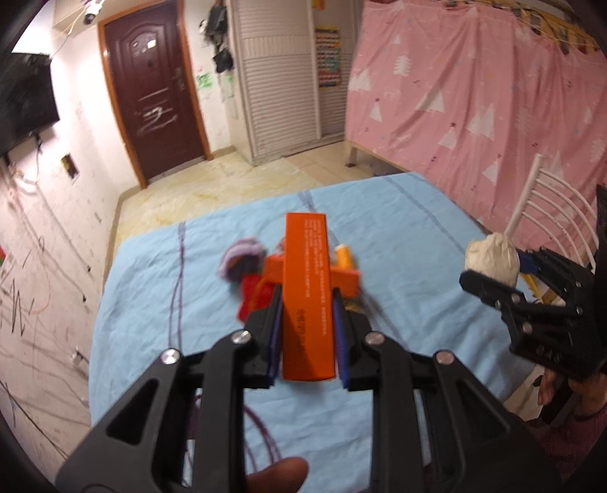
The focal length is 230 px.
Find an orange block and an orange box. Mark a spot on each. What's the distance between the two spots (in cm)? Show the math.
Orange block: at (344, 280), depth ≈ 21.3 cm
Orange box: at (308, 350), depth ≈ 9.4 cm
Gap across the image ≈ 3.6 cm
Depth gap = 21.3 − 9.4 = 11.9 cm
Distance = √(gap across the image² + depth gap²) = √(3.6² + 11.9²) = 12.4 cm
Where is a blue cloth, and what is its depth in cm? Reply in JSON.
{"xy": [408, 235], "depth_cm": 30.4}
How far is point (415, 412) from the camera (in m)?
0.044
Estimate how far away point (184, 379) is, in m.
0.061
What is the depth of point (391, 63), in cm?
120.2
